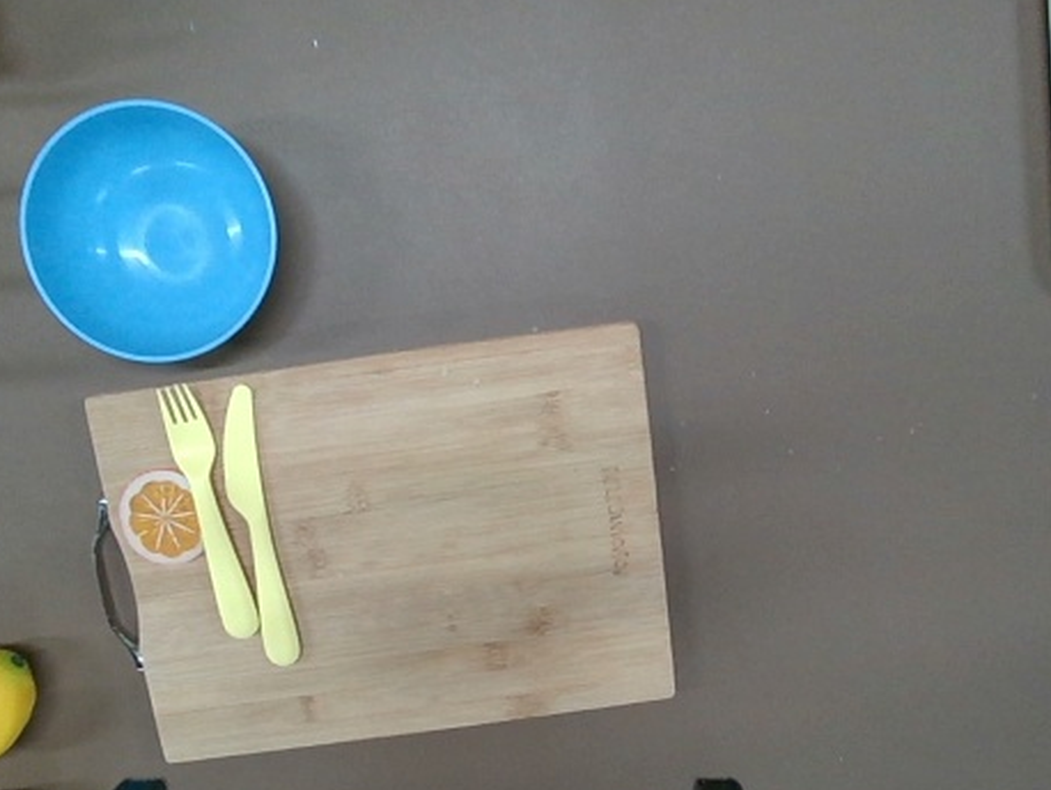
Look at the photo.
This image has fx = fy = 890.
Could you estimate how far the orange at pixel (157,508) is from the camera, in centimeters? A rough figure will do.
It's 53 cm away.

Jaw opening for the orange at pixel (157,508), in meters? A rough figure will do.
That'd be about 0.05 m.

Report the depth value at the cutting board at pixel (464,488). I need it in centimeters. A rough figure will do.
Approximately 53 cm.

